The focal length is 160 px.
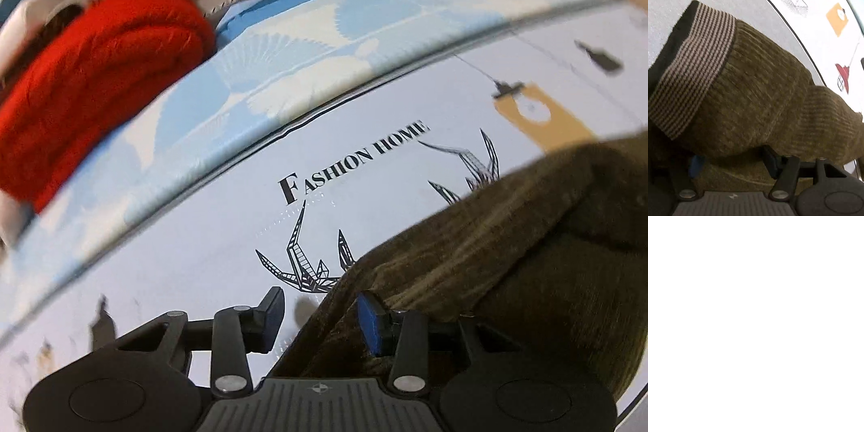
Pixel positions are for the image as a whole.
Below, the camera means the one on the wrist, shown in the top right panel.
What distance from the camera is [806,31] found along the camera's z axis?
0.240 m

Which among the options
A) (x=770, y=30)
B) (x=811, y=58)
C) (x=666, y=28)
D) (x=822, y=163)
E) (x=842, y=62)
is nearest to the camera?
(x=822, y=163)

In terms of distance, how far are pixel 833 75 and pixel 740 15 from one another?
0.694 feet

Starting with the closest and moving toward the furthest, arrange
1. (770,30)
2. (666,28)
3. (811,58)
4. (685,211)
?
(685,211), (666,28), (770,30), (811,58)

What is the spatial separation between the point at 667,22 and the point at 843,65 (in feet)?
1.117

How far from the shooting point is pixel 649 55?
0.434 ft

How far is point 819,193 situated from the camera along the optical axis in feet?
0.195

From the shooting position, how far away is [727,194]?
5.9 cm

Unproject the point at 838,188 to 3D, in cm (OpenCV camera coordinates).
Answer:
(4.1, 3.8, 6.1)

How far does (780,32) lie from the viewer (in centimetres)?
21.3

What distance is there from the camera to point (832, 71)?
0.280 m

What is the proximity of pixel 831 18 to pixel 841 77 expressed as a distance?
13.5 centimetres

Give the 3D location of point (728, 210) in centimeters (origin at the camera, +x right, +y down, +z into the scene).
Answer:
(-0.9, 3.9, 5.0)

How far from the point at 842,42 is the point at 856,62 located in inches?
3.28

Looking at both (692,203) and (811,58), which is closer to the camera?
(692,203)

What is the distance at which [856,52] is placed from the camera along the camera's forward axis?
347mm

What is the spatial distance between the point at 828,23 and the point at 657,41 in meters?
0.317

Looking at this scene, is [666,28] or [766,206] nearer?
[766,206]

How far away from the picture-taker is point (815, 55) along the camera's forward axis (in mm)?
253

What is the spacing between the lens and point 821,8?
26.5cm

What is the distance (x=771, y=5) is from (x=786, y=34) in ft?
0.170

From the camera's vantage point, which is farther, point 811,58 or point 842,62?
point 842,62

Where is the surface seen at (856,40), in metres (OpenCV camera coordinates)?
(0.293, -0.189, 0.349)
